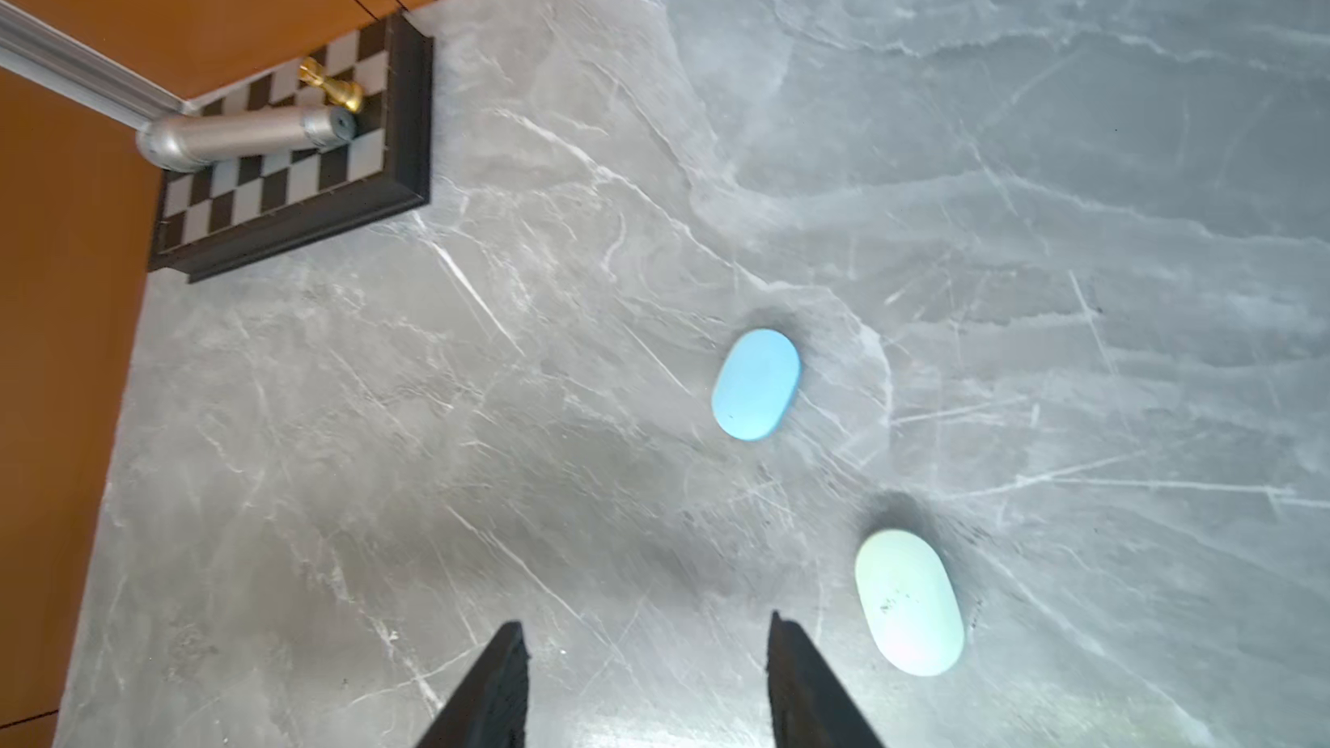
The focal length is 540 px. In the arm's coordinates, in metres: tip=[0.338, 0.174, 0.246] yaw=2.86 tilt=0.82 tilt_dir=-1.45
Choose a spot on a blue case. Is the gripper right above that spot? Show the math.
Blue case: at (755, 388)
Where the gripper would land: (813, 553)
Error right in the image ≈ -0.021 m
Error up in the image ≈ 0.081 m
Image right, in the arm's axes = (cos(yaw), sin(yaw)) = (cos(2.86), sin(2.86)) = (-0.961, 0.278)
Image up, in the arm's axes = (-sin(yaw), cos(yaw)) = (-0.278, -0.961)
Move = error right × image right + error up × image up = -0.021 × (-0.961, 0.278) + 0.081 × (-0.278, -0.961) = (-0.002, -0.084) m
New position = tip + move = (0.338, 0.174) + (-0.002, -0.084) = (0.336, 0.090) m
Distance to move = √((-0.002)² + (-0.084)²) = 0.084 m
Lined up (within 0.02 m)? 0.084 ≥ 0.02, so no
